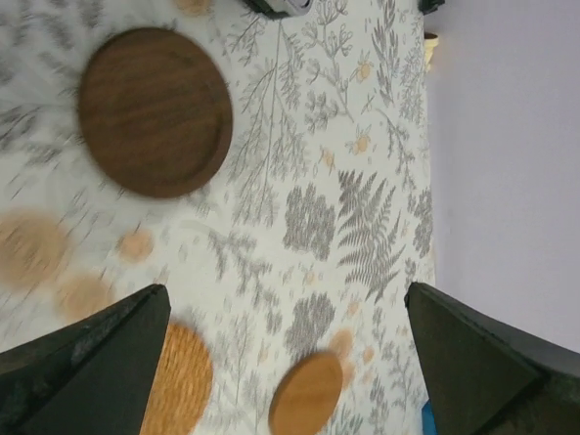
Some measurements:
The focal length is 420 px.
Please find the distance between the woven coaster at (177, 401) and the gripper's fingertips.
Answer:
0.171 meters
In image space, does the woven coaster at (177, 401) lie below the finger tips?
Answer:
yes
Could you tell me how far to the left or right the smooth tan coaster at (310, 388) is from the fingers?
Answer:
0.019 meters to the right
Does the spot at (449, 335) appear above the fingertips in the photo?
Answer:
no
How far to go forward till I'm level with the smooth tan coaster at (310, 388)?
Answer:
0.058 meters
